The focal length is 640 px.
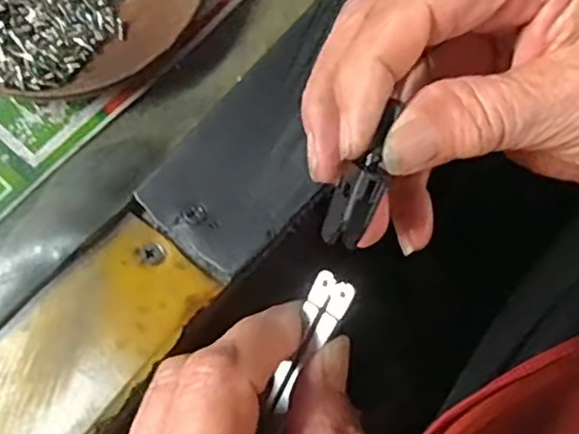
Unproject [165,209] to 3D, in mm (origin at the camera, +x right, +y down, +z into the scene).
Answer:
(-44, -3, 228)

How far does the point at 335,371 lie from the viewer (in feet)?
0.571

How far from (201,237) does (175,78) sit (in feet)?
0.226

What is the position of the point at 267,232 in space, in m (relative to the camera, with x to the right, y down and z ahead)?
(-0.008, 0.006, 0.229)

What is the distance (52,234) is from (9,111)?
2.26 inches

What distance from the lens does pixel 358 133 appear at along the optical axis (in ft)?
0.528

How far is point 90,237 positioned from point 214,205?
0.046 m

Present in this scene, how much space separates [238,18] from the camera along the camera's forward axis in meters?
0.261

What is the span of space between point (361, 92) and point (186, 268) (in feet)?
0.340

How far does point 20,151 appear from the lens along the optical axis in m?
0.240

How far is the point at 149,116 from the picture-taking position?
9.69 inches

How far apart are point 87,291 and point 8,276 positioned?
28 millimetres

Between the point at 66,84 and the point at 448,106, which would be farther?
the point at 66,84

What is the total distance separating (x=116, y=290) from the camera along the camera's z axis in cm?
22.8

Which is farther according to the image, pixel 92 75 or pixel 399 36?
pixel 92 75

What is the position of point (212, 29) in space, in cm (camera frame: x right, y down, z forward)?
(-3.1, -7.5, 25.8)

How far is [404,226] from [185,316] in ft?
0.278

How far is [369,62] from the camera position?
158 millimetres

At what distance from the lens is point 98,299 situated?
8.88 inches

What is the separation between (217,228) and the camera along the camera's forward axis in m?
0.228
